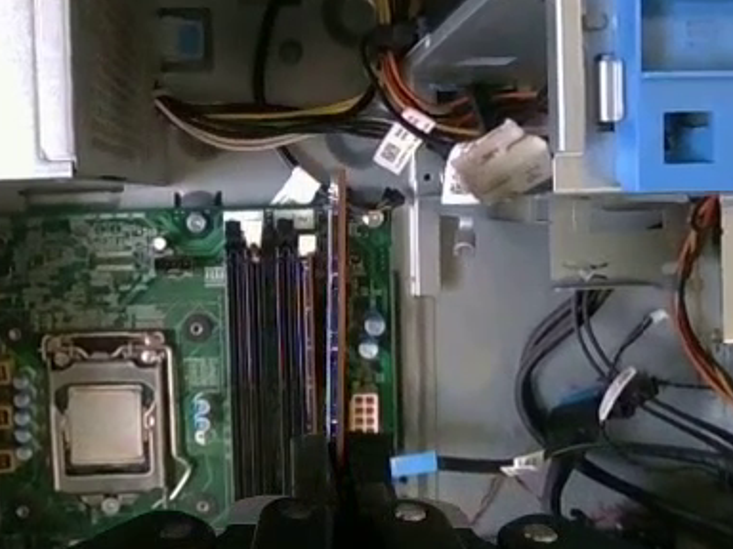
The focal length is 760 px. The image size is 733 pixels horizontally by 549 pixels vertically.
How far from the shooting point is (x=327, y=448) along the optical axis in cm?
15.4

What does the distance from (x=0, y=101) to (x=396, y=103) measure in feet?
0.52

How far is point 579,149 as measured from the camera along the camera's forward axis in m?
0.17

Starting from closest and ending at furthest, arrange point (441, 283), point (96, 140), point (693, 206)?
1. point (96, 140)
2. point (693, 206)
3. point (441, 283)

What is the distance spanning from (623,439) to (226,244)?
190 mm

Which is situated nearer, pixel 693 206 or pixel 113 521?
pixel 693 206

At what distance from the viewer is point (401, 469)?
0.31 meters

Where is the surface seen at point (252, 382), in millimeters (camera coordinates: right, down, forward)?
(-46, 44, 306)

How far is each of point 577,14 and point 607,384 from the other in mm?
201

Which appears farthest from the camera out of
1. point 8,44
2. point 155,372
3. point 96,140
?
point 155,372

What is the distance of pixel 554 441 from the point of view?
0.32m

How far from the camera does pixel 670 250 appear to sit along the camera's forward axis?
285 millimetres

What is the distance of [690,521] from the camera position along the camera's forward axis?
0.33 meters

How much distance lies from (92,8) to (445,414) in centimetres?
23.3

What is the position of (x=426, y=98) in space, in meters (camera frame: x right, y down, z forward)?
(0.022, -0.067, 0.287)

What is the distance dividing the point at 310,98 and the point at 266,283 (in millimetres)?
80

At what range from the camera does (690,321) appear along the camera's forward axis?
0.30 meters

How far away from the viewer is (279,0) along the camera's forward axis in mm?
307

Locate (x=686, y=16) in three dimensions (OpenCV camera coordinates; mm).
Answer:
(69, -56, 168)

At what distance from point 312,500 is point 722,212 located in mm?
114

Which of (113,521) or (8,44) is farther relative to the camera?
(113,521)

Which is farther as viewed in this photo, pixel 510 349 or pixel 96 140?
pixel 510 349

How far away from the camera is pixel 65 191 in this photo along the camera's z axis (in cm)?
29.9
